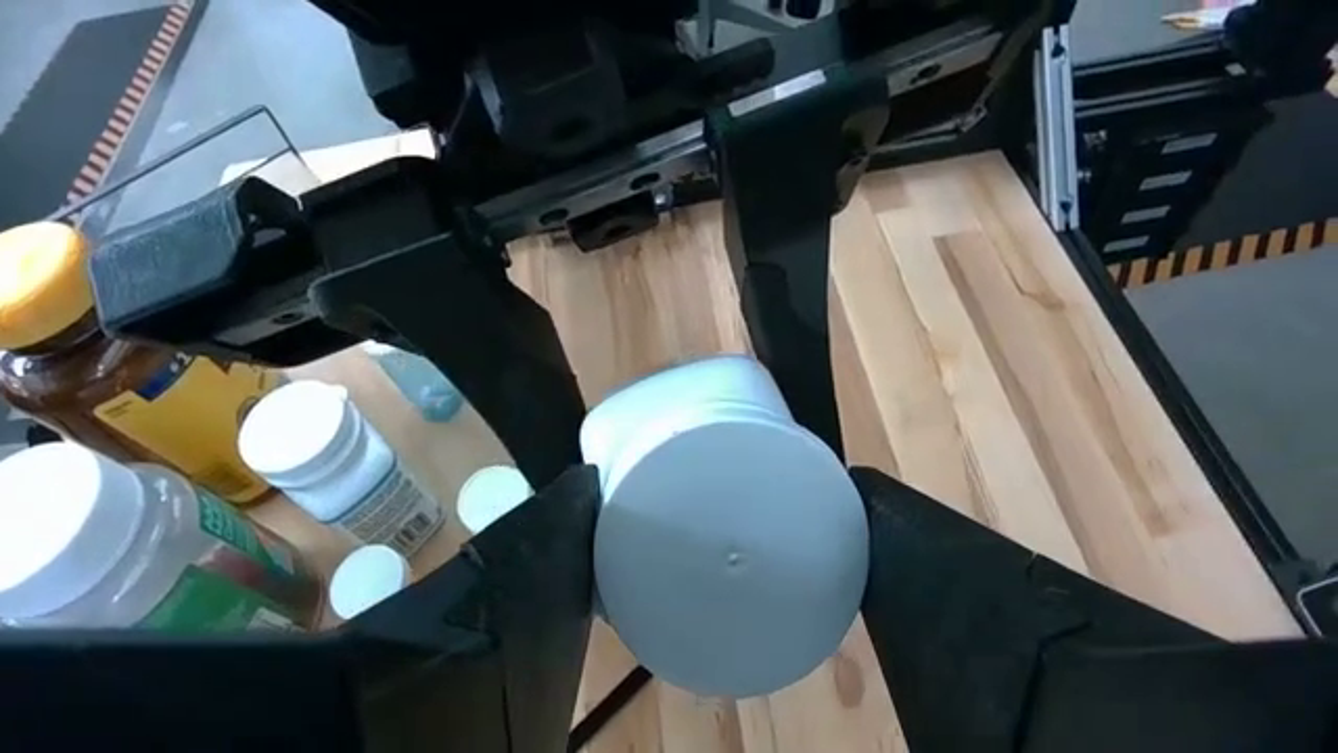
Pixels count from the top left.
- How far off is the small white bottle located at x=314, y=448 from whoever took this picture? Roughly is fine.
- It's about 0.23 metres away.
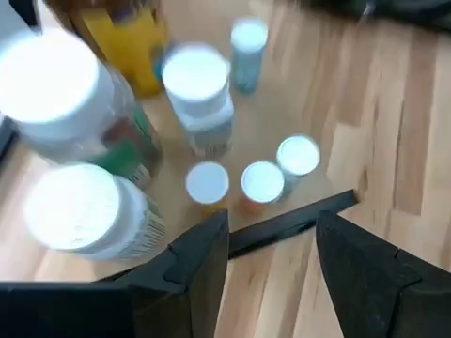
- How far off is the bottle located at x=196, y=67 from whoever took this picture? Roughly is fine.
- It's about 0.17 metres away.
